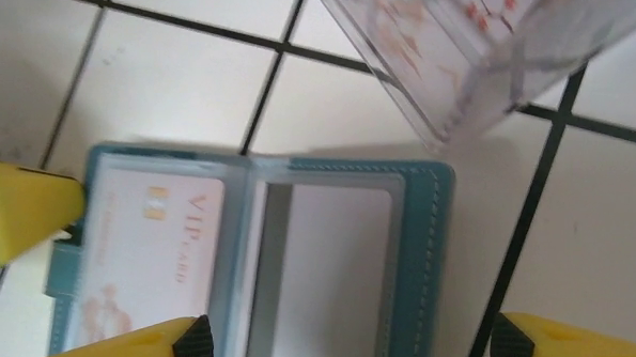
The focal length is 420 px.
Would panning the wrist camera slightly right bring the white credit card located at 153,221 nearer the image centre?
no

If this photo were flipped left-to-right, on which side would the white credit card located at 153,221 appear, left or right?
right

